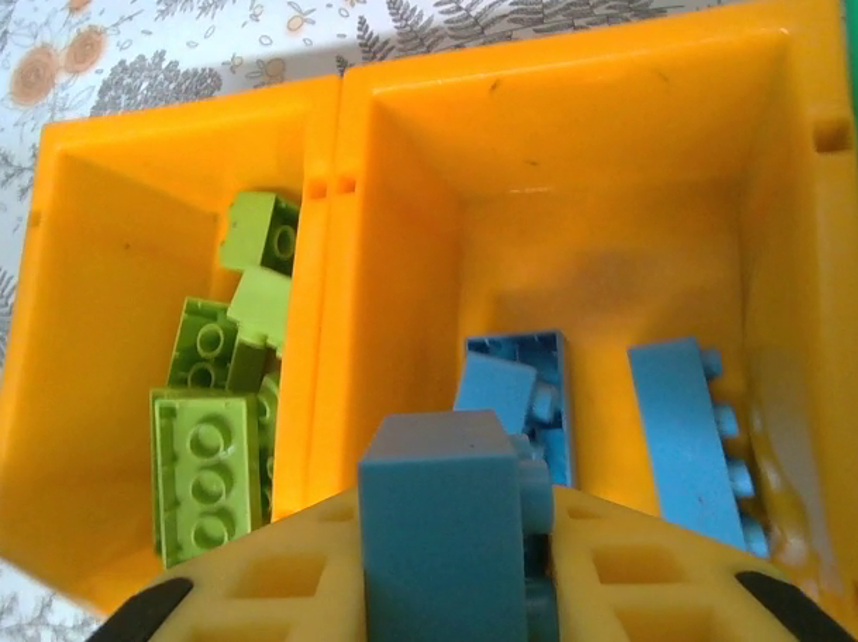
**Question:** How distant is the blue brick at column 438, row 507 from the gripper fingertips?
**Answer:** 31 millimeters

